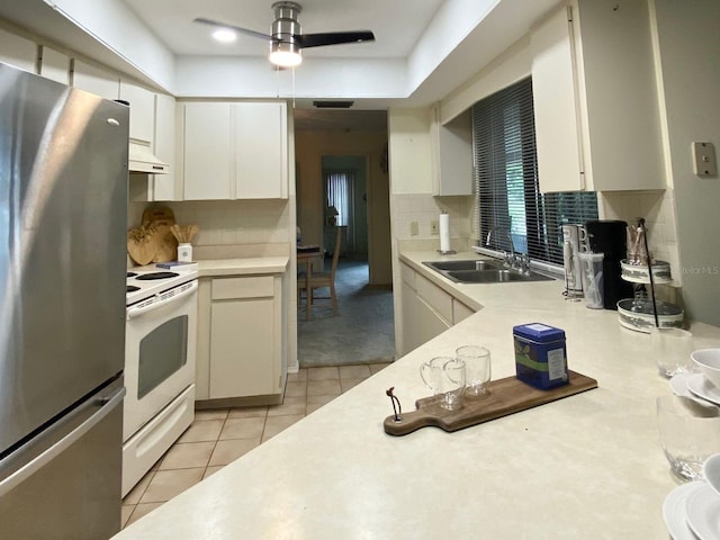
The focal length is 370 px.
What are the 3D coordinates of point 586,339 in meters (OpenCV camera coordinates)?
(0.70, 0.22, 1.14)

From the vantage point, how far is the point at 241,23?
87.7 inches

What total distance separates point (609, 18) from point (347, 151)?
5.08 m

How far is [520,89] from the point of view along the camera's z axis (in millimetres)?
2373

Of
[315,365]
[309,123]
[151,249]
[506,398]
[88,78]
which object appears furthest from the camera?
[309,123]

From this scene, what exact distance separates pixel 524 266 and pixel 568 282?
0.69 meters

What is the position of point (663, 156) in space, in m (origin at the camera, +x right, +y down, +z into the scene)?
(1.14, -0.42, 1.38)

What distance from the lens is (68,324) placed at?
1.09 metres

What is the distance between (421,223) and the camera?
10.7 ft

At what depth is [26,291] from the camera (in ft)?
3.11

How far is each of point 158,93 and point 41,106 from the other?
173 centimetres

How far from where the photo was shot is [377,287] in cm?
622

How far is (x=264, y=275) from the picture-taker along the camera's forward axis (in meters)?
2.45

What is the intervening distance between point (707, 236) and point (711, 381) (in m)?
0.90

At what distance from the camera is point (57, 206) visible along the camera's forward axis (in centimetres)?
105

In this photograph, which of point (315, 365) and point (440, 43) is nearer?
point (440, 43)

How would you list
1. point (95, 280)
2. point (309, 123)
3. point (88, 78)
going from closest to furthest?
point (95, 280)
point (88, 78)
point (309, 123)

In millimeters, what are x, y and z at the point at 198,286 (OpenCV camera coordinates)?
(-1053, 106, 2395)

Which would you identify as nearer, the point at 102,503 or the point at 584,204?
the point at 102,503

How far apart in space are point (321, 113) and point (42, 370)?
13.8 ft

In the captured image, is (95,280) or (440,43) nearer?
(95,280)

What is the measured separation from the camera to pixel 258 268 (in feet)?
7.98

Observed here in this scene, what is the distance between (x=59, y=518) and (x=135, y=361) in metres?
0.72
